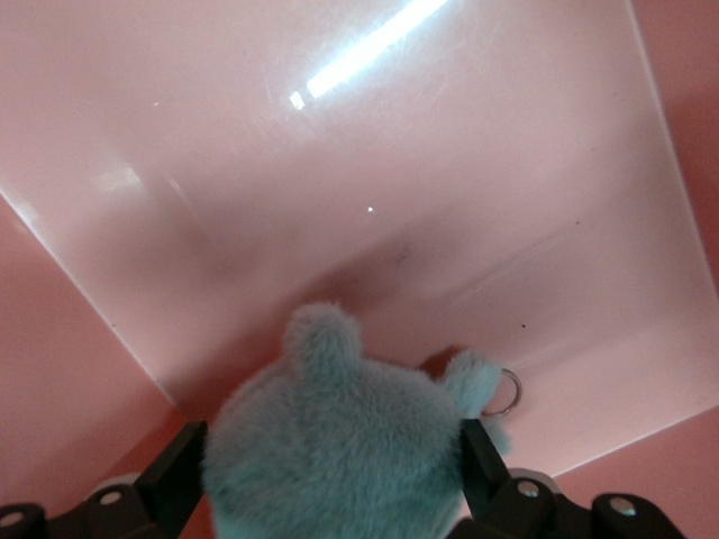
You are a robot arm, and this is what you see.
teal plush position in the image = 337,449
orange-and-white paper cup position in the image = not in view
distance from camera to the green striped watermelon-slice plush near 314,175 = not found
